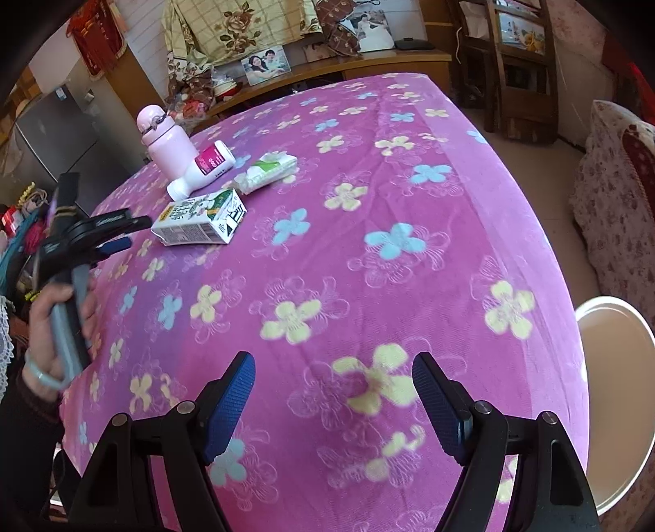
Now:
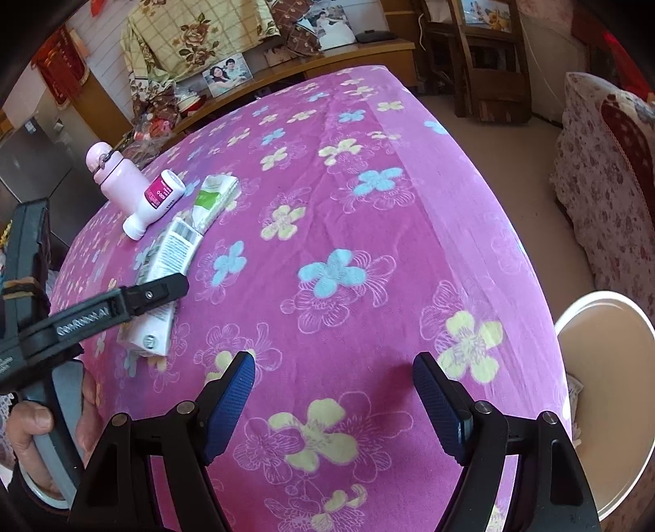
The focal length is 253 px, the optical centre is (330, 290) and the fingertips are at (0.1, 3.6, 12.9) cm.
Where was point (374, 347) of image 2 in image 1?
[434, 302]
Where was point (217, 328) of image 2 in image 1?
[279, 281]
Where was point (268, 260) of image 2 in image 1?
[333, 226]
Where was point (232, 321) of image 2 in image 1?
[296, 275]
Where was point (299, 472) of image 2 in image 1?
[360, 416]
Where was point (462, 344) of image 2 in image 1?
[504, 306]
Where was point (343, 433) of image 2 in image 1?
[406, 375]
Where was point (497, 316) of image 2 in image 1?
[529, 287]
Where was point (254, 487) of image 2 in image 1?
[306, 436]
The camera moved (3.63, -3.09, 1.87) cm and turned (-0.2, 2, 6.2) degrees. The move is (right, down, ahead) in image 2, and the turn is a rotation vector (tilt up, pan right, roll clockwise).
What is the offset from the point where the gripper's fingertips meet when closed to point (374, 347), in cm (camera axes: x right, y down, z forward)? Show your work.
Match in image 1: (434, 302)
Lens distortion: small
With the camera's turn undone = (434, 302) rotated by (0.2, -2, -6.2) degrees = (424, 290)
Shift in y = 290 - 347 = -57 px
Pixels from centre = 290 - 290 = 0 px
Depth = (focal length · move down - pixels from centre · move ahead) / shift = (253 · (-3.09) - 0 · 1.87) / (-57) = (-781.77 - 0) / (-57) = -781.77 / (-57) = 13.7 cm
Right of the camera ≈ 2.5 cm
Down from the camera ≈ 3.2 cm
From the fingertips = (right, down, depth) - fingertips = (2.5, 3.2, 13.7) - (0.1, 3.6, 12.9) = (2.4, -0.4, 0.8) cm
If I closed now, would that point be between the fingertips? maybe
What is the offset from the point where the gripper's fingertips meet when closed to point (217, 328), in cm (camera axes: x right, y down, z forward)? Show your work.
Match in image 1: (279, 281)
Lens distortion: too large to triangulate
Depth ≈ 17.1 cm
Right of the camera ≈ -8.2 cm
Down from the camera ≈ 2.8 cm
From the fingertips = (right, down, depth) - fingertips = (-8.2, 2.8, 17.1) - (0.1, 3.6, 12.9) = (-8.3, -0.8, 4.2) cm
If I closed now, would that point be between the fingertips? no
